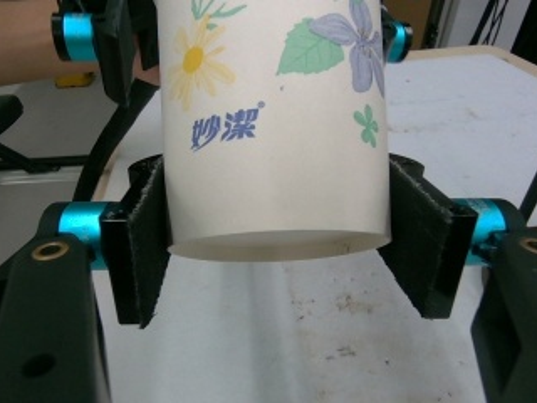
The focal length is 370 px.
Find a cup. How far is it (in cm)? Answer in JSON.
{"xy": [274, 126], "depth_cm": 7.8}
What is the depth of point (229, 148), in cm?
8.0
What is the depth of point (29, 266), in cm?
6.6
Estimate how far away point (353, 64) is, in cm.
8.3
